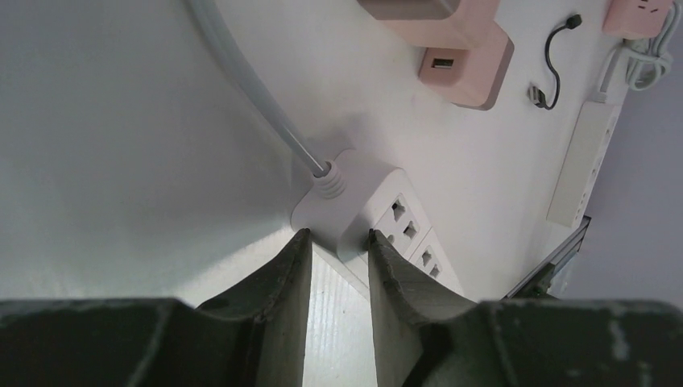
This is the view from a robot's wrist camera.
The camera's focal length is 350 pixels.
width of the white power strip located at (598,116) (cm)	4.5
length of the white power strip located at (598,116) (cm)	15.7
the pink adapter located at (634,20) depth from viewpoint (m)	0.346
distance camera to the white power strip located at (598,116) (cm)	40.2
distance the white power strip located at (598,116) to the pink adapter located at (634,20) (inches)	4.0
